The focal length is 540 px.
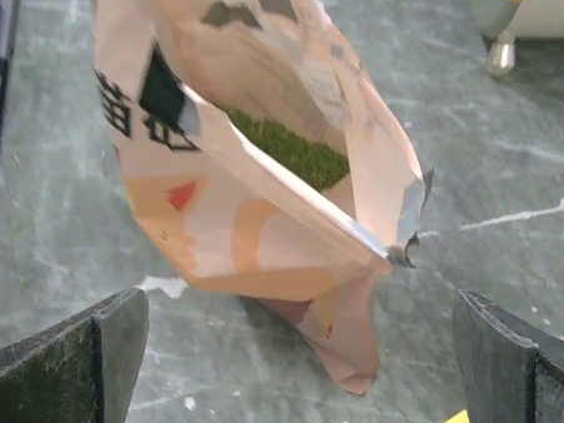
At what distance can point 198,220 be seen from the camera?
0.246 m

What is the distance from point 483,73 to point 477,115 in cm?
5.0

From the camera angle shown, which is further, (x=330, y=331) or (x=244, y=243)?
(x=330, y=331)

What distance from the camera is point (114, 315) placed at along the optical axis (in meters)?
0.129

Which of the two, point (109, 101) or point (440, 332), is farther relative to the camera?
point (440, 332)

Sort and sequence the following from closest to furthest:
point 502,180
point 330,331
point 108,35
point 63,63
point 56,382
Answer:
1. point 56,382
2. point 108,35
3. point 330,331
4. point 502,180
5. point 63,63

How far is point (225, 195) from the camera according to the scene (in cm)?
22.7

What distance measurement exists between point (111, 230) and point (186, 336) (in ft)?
0.336

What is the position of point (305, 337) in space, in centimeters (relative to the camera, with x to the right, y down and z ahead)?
(1.5, 8.0, 34.3)

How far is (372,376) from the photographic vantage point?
0.326 metres

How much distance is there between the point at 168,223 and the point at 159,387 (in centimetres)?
13.2

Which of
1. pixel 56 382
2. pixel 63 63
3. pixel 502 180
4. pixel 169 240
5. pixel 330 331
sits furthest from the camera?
pixel 63 63

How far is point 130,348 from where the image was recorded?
0.140 metres

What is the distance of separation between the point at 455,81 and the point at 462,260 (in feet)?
0.559

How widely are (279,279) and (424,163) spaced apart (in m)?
0.208

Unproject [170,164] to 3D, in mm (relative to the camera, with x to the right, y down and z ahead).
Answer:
(-45, -19, 228)

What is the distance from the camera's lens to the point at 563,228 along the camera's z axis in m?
0.371

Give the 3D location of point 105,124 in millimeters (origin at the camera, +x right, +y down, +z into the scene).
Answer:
(-143, -70, 457)

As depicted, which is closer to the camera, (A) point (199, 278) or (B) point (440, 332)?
(A) point (199, 278)

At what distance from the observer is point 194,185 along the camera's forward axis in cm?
23.2

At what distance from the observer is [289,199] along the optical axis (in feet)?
0.614

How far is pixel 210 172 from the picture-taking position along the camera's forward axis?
0.218 m

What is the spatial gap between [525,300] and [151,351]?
9.68 inches
